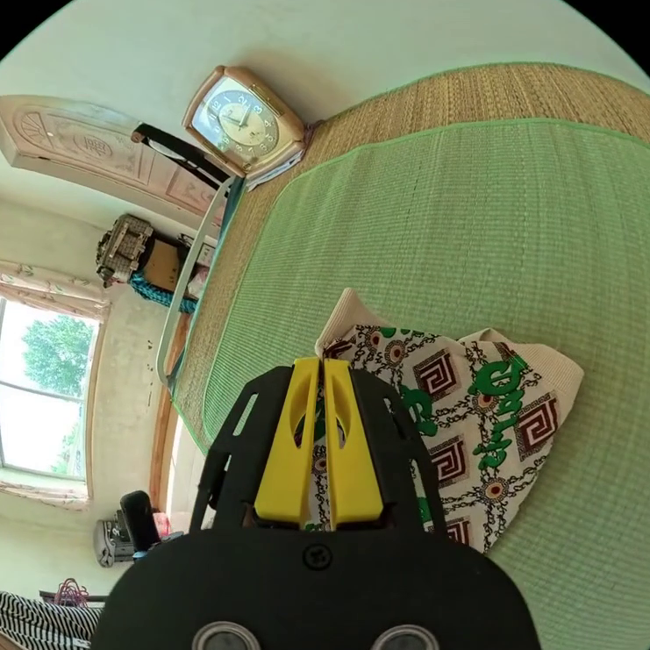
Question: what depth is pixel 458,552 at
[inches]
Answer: Approximately 1.4 inches

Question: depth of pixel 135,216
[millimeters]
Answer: Approximately 1581 millimeters

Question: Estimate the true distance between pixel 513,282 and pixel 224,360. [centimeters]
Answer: Approximately 63.6 centimeters

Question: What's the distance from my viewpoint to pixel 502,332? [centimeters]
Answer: Approximately 22.2 centimeters

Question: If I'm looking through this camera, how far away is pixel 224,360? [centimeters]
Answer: Approximately 62.2 centimeters

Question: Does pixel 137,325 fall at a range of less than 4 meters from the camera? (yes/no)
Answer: Yes

